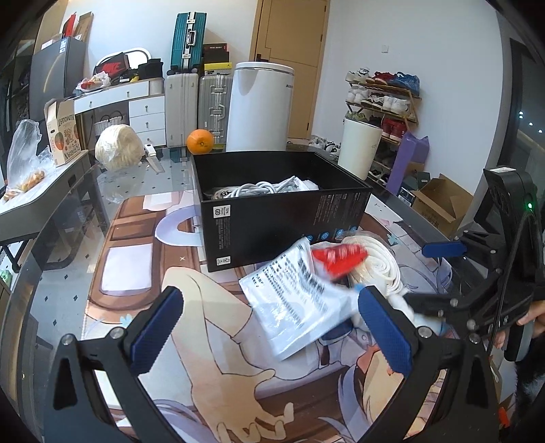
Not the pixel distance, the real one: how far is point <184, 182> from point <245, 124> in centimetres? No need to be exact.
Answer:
18cm.
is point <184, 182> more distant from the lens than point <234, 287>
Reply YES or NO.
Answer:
YES.
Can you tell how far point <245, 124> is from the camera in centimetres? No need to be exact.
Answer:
40cm.
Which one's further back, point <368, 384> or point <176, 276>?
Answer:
Point <176, 276>.
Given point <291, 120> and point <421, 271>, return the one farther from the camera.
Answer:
Point <291, 120>.
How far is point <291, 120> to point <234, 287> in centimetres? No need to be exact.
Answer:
267cm.
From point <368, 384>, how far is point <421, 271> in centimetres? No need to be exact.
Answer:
17cm.
